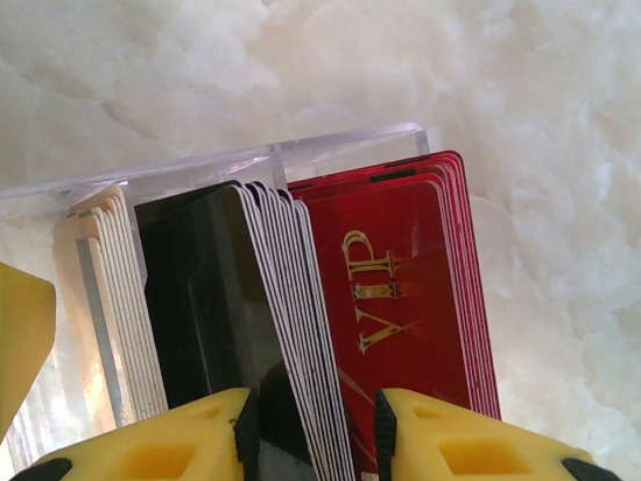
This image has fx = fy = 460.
Prompt: Hey, which is nearer the camera, pixel (x=4, y=384) or pixel (x=606, y=256)?
A. pixel (x=4, y=384)
B. pixel (x=606, y=256)
Response: A.

Prompt: Would you say pixel (x=566, y=277) sits under 0.11 m away from the camera?
A. Yes
B. No
Response: B.

Prompt: From where the camera stands, is pixel (x=470, y=67) or pixel (x=131, y=71) closer?
A. pixel (x=470, y=67)
B. pixel (x=131, y=71)
Response: B.

Prompt: From the camera, how far is pixel (x=62, y=22)?
A. 0.033 m
B. 0.137 m
C. 0.016 m
D. 0.068 m
Response: B.

Prompt: depth of pixel (x=87, y=138)
A. 0.072 m
B. 0.141 m
C. 0.273 m
Response: B.

